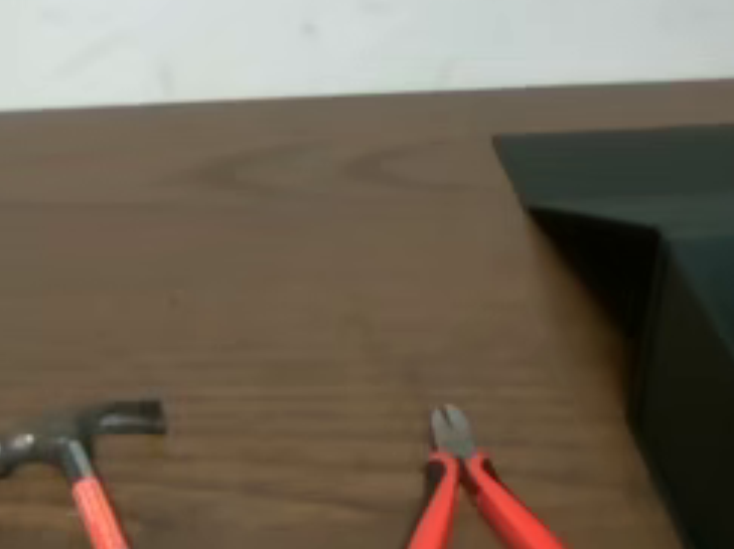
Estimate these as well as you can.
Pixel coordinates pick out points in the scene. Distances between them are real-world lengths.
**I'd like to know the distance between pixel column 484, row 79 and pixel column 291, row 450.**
33.3 centimetres.

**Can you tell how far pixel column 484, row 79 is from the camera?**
61.0 centimetres.

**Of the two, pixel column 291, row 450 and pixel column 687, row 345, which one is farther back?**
Pixel column 291, row 450.

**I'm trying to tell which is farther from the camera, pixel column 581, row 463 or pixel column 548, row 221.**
Pixel column 548, row 221.

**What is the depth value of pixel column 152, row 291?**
43.7 centimetres.

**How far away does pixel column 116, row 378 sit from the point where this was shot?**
38.6 centimetres.

